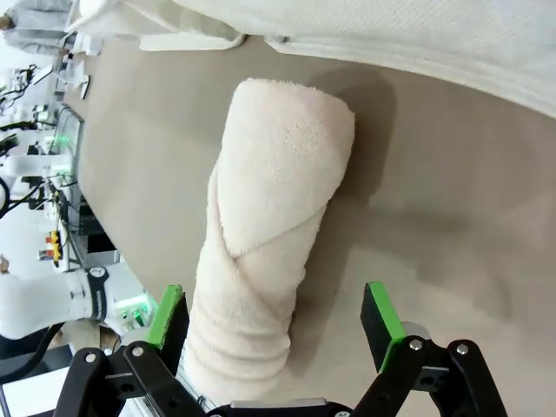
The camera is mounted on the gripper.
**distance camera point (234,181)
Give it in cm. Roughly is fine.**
17 cm

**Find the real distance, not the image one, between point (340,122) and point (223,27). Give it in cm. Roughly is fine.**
17 cm

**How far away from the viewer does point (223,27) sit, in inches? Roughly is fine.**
10 in

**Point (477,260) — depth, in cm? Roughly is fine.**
14 cm

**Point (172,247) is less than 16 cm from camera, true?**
No

